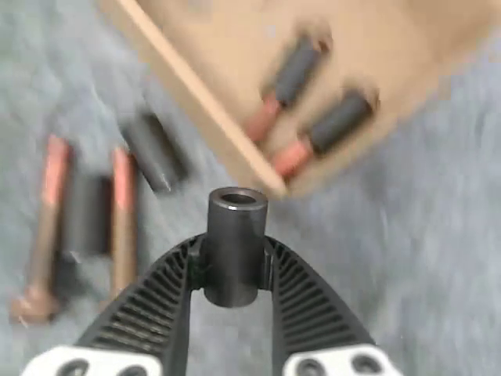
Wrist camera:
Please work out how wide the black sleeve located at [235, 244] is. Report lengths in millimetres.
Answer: 20 mm
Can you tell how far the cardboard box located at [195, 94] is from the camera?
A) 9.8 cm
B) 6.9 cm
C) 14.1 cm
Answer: C
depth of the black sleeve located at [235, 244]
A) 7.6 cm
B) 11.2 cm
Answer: B
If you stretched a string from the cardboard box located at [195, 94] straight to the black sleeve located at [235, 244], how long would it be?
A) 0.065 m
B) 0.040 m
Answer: A
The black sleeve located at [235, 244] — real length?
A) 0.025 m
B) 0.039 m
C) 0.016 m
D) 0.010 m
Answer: B
